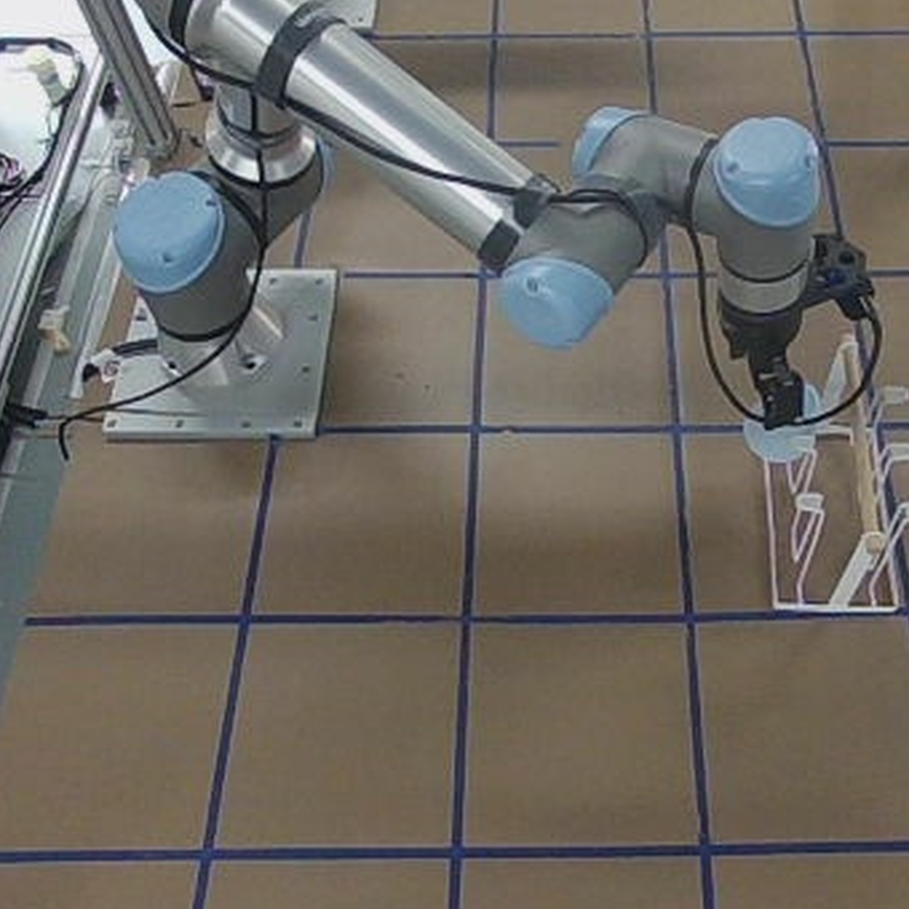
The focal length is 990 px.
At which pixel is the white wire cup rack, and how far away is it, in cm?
(832, 522), 110.7 cm
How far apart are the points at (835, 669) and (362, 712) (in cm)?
49.1
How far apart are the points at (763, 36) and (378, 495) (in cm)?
95.6
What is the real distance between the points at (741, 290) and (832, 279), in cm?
9.2
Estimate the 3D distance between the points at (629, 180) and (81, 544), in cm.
75.4
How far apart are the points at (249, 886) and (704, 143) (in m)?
0.78
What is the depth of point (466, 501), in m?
1.13
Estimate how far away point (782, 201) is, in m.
0.72
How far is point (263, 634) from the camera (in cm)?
105.4
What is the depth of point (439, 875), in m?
0.93
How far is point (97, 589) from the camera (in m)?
1.08
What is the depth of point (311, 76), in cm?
69.3
